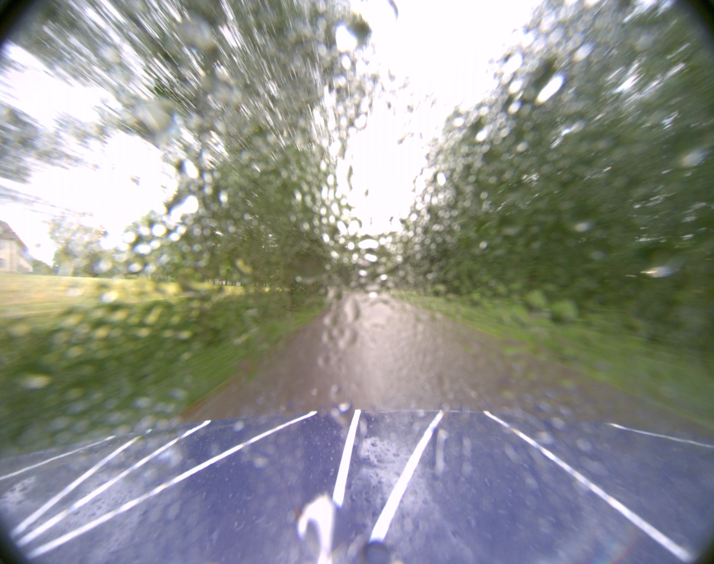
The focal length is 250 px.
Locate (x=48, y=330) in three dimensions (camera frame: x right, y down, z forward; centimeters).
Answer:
(-714, 105, 578)

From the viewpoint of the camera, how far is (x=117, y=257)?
65.7 metres

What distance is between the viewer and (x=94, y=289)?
17.6 m

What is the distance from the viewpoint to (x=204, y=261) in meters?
6.42

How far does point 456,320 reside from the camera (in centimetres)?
1058

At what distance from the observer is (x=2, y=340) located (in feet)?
15.1

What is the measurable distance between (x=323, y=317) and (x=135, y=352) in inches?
323

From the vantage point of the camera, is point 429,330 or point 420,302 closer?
point 429,330

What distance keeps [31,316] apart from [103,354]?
22.3 feet

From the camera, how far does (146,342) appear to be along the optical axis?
583cm

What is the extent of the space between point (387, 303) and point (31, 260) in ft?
373

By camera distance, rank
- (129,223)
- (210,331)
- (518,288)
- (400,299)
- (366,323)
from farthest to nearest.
1. (129,223)
2. (400,299)
3. (518,288)
4. (366,323)
5. (210,331)

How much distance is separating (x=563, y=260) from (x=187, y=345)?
50.1ft

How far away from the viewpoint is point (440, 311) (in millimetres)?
12313

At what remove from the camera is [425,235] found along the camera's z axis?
26567 millimetres

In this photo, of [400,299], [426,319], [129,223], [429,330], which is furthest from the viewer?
[129,223]

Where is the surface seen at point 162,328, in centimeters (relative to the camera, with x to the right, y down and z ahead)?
(-539, 120, 689)

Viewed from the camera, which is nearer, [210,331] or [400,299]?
[210,331]

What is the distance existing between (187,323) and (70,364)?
3.22 m

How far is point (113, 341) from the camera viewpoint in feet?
18.5

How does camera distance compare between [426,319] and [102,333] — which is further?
[426,319]

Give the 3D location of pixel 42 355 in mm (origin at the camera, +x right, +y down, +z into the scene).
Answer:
(-5678, 1262, 4504)

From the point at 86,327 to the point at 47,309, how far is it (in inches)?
307
